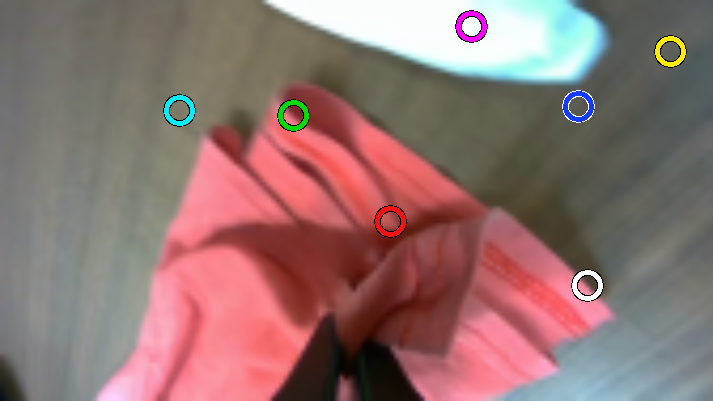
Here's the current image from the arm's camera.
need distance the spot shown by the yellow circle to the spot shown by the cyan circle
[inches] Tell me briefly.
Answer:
I'd say 8.3 inches.
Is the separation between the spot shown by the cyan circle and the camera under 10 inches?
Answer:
yes
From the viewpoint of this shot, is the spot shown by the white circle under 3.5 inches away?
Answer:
no
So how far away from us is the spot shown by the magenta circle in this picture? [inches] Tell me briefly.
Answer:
Maybe 4.1 inches.
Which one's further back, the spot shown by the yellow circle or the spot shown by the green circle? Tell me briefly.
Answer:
Looks like the spot shown by the green circle.
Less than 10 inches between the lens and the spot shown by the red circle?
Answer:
yes
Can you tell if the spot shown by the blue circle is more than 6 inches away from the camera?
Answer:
no
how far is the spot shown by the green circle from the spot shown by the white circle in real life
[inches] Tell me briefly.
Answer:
My estimate is 4.7 inches.
